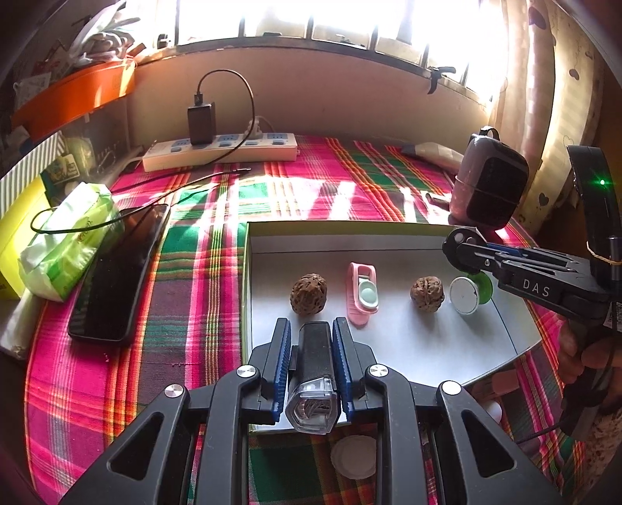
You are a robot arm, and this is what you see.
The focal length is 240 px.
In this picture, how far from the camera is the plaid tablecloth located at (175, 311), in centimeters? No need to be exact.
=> Around 16cm.
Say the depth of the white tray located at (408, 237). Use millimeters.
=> Around 218mm.
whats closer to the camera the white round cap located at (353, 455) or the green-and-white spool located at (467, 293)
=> Looks like the white round cap.
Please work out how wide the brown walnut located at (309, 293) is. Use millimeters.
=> That'd be about 24mm.
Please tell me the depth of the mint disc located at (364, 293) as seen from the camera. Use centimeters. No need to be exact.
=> It's 16cm away.
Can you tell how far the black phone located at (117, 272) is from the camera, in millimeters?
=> Its depth is about 161mm.
